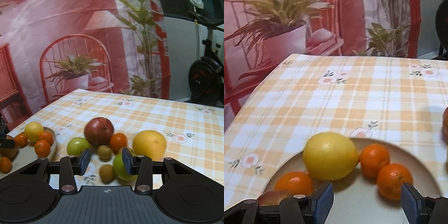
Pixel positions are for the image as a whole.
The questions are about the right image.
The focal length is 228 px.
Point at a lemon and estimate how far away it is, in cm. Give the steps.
Position in the image: (330, 160)
Endpoints: (306, 168), (353, 143)
Apparent size = √((353 − 306)² + (168 − 143)²) = 53 px
Physical size ≈ 5.9 cm
Depth = focal length × physical size / apparent size = 228 × 5.9 / 53 = 25.4 cm
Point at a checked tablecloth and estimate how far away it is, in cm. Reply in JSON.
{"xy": [401, 98], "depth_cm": 38.8}
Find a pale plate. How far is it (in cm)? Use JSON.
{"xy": [368, 219], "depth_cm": 22.7}
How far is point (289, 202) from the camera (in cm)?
9.6
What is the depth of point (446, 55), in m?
1.46
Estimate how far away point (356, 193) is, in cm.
25.1
